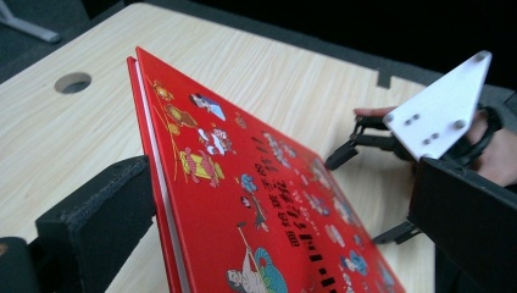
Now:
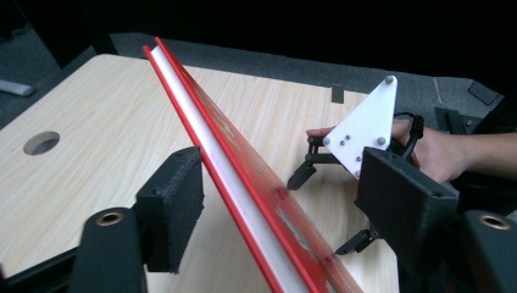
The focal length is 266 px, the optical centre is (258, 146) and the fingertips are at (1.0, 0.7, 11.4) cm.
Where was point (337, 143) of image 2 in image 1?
[401, 122]
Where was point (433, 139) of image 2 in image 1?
[503, 136]
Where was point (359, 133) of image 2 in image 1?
[431, 113]
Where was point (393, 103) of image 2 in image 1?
[479, 84]
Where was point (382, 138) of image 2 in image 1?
[461, 121]
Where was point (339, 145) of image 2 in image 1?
[404, 125]
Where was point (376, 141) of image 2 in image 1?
[453, 123]
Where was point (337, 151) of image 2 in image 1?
[400, 130]
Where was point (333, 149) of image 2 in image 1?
[396, 127]
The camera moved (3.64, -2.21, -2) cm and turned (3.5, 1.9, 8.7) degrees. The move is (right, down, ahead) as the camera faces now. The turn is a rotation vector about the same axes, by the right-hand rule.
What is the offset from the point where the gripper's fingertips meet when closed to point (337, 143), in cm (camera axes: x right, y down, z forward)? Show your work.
Same point in image 1: (401, 122)
Lens distortion: small
With the camera's turn undone = (401, 122) rotated by (-3.5, -1.9, -8.7) degrees = (385, 118)
Shift in x = 385 - 337 = 48 px
Pixels from centre = 385 - 258 = 127 px
Depth = (focal length × move right - pixels from centre × move ahead) / shift = (266 × 3.64 - 127 × (-2)) / 48 = (968.24 - (-254)) / 48 = 1222.24 / 48 = 25.5 cm
Right of the camera = (x - centre x) × depth / focal length = (337 - 258) × 25.5 / 266 = 7.6 cm
Down from the camera = (y - centre y) × depth / focal length = (143 - 146) × 25.5 / 266 = -0.3 cm
Offset = (right, down, depth) - fingertips = (7.6, -0.3, 25.5) - (1.0, 0.7, 11.4) = (6.6, -1.0, 14.1) cm
Between the fingers? no
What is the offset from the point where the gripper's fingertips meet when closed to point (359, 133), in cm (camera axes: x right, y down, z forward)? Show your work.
Same point in image 1: (431, 113)
Lens distortion: small
With the camera's turn undone = (431, 113) rotated by (-3.5, -1.9, -8.7) degrees = (412, 105)
Shift in x = 412 - 359 = 53 px
Pixels from centre = 412 - 258 = 154 px
Depth = (focal length × move right - pixels from centre × move ahead) / shift = (266 × 3.64 - 154 × (-2)) / 53 = (968.24 - (-308)) / 53 = 1276.24 / 53 = 24.1 cm
Right of the camera = (x - centre x) × depth / focal length = (359 - 258) × 24.1 / 266 = 9.2 cm
Down from the camera = (y - centre y) × depth / focal length = (133 - 146) × 24.1 / 266 = -1.2 cm
Offset = (right, down, depth) - fingertips = (9.2, -1.2, 24.1) - (1.0, 0.7, 11.4) = (8.2, -1.9, 12.7) cm
Between the fingers? no
